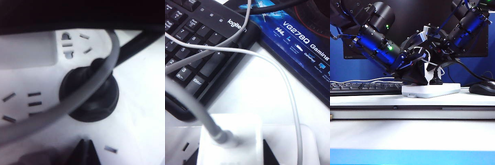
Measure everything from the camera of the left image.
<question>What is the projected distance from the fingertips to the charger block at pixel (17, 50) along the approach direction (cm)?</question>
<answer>3.2</answer>
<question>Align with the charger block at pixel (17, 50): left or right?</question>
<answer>left</answer>
